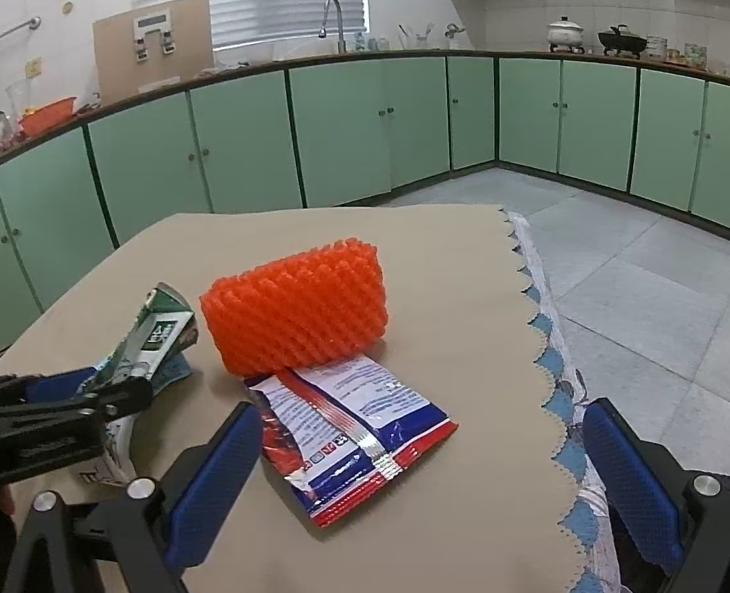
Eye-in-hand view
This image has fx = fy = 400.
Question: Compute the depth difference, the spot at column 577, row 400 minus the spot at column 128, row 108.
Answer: Depth difference is -1.01 m.

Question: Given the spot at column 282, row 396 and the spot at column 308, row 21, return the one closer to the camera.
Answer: the spot at column 282, row 396

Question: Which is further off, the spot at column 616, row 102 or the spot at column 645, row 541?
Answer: the spot at column 616, row 102

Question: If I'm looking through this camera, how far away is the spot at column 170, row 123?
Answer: Somewhere near 1.34 m.

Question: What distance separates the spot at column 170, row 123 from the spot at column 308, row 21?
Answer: 1.15 m or so.

